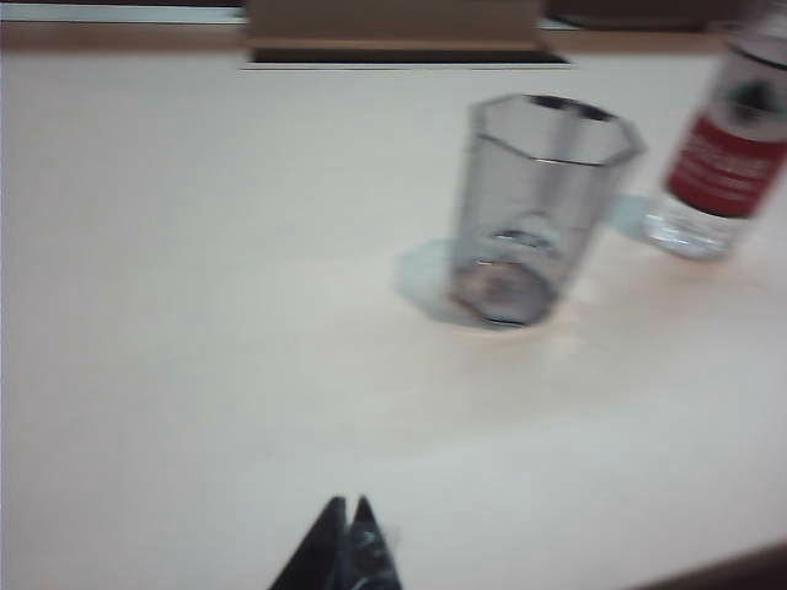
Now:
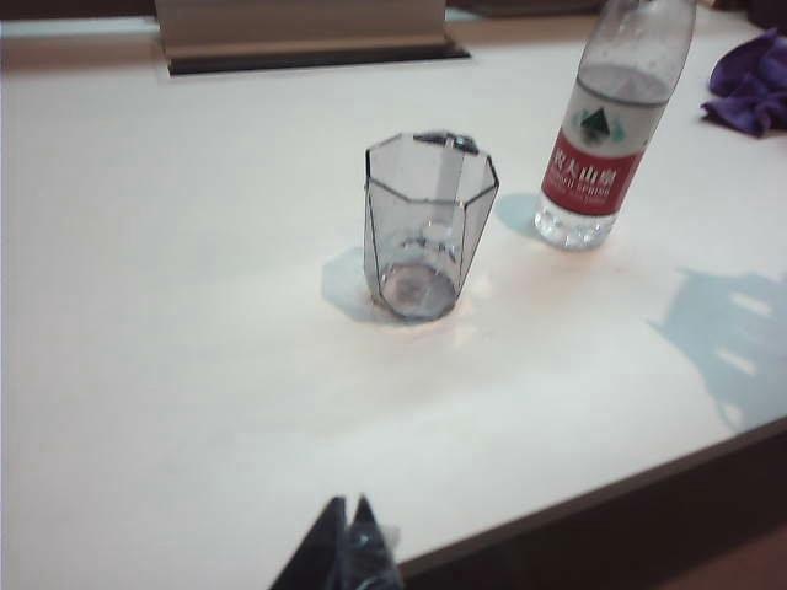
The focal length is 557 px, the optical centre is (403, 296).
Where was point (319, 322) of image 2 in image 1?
[389, 316]
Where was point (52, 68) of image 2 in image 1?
[134, 50]
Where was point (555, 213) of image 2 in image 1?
[681, 213]
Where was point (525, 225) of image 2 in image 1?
[637, 230]
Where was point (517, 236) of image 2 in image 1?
[627, 240]
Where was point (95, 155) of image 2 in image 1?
[164, 130]
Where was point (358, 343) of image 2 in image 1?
[435, 344]
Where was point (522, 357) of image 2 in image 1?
[640, 379]
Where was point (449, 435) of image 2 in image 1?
[548, 467]
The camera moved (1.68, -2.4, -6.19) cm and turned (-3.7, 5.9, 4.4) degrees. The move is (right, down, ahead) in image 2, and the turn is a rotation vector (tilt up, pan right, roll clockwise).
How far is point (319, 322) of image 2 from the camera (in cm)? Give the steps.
Same point in image 1: (389, 316)
Lens distortion: small
With the camera's turn undone = (389, 316) rotated by (3.7, -5.9, -4.4) degrees = (332, 283)
Parallax in y = 283 - 322 = -39 px
Pixels from centre = 283 - 296 = -13 px
Depth = (focal length · move down - pixels from centre · move ahead) / parallax = (557 · (-2.4) - (-13) · (-6.19)) / (-39) = (-1336.8 - 80.47) / (-39) = -1417.27 / (-39) = 36.3 cm
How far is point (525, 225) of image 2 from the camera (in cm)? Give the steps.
Same point in image 1: (637, 230)
Lens distortion: small
With the camera's turn undone = (637, 230) rotated by (3.7, -5.9, -4.4) degrees = (567, 181)
Parallax in y = 181 - 225 = -44 px
Pixels from centre = 181 - 296 = -115 px
Depth = (focal length · move down - pixels from centre · move ahead) / parallax = (557 · (-2.4) - (-115) · (-6.19)) / (-44) = (-1336.8 - 711.85) / (-44) = -2048.65 / (-44) = 46.6 cm
